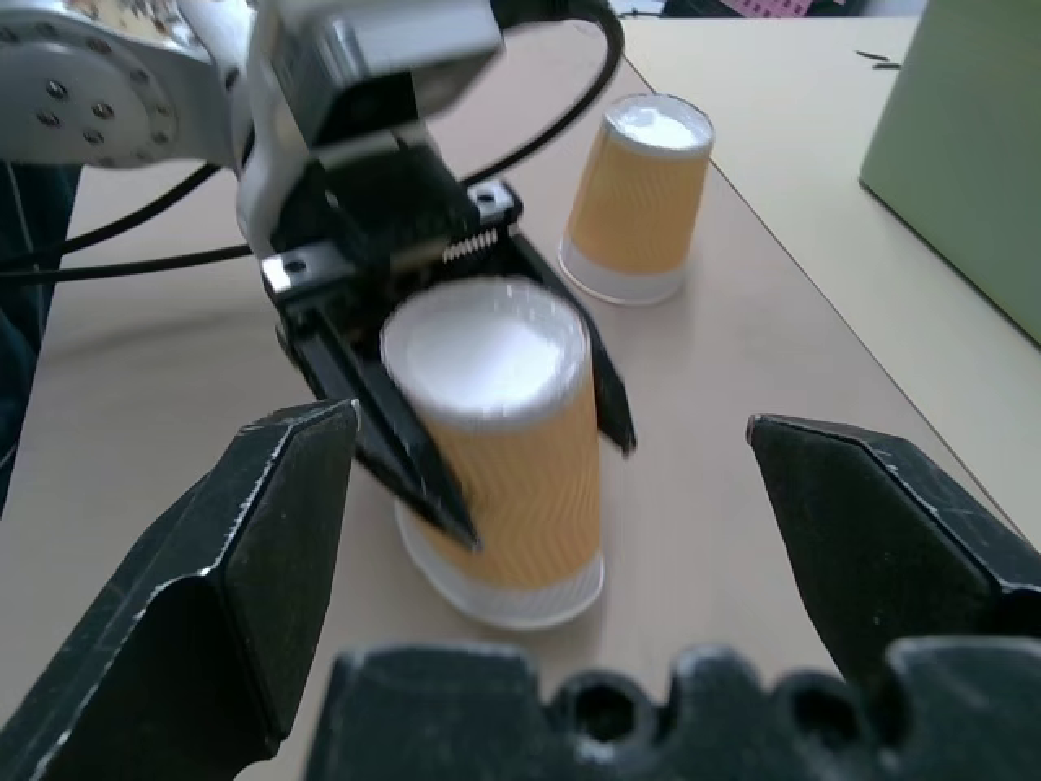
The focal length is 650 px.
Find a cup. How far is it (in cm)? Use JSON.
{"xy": [496, 448], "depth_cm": 16.5}
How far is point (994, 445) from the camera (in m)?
0.300
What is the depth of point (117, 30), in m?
0.206
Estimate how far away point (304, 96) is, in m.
0.141
